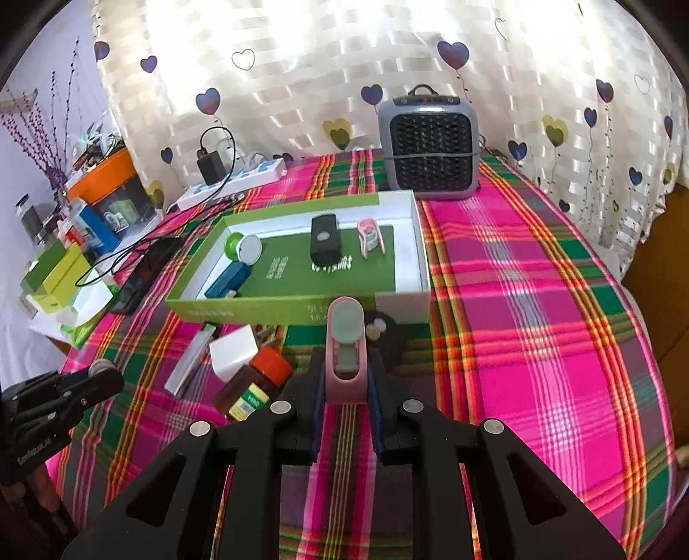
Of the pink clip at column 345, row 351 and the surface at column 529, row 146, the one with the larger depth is the surface at column 529, row 146.
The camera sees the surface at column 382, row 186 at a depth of 36.1 cm.
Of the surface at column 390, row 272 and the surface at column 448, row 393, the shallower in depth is the surface at column 448, row 393.
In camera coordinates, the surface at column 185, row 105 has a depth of 41.9 cm.
